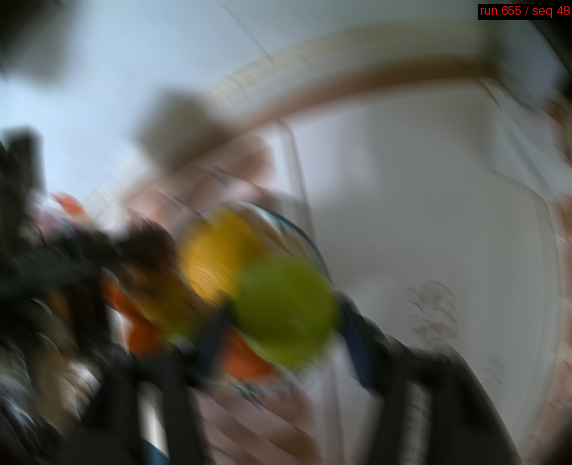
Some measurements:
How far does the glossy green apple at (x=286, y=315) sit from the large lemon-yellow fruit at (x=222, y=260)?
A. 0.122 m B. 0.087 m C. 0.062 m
C

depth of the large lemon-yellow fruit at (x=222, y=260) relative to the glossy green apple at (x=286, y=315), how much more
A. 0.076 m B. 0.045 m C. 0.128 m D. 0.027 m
B

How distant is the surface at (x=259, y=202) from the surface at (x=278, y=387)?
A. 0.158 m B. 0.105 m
A

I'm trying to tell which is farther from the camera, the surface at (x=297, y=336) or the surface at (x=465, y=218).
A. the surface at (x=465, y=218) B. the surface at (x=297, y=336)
A

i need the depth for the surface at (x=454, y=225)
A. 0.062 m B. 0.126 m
B

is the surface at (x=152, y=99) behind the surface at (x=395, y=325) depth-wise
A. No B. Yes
B

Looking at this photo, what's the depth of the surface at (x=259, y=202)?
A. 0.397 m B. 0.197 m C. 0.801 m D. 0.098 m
B

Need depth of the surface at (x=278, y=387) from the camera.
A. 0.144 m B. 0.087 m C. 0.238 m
A

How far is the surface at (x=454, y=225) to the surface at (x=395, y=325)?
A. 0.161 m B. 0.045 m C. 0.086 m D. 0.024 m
C

